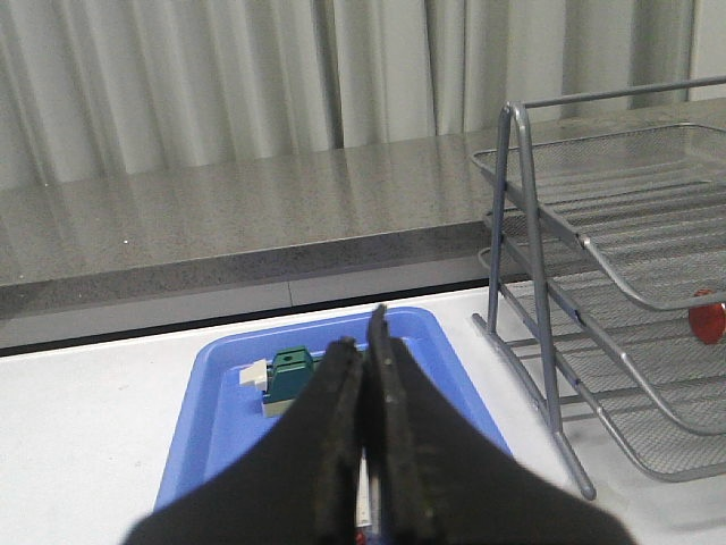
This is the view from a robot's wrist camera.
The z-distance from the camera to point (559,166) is 63 centimeters.
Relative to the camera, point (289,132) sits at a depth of 129 centimeters.
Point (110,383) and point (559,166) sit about 56 centimeters from each other.
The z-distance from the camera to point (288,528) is 6 centimeters.
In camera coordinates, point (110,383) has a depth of 62 centimeters.
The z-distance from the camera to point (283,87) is 125 centimeters.
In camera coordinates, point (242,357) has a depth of 62 centimeters.
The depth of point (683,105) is 119 centimeters.
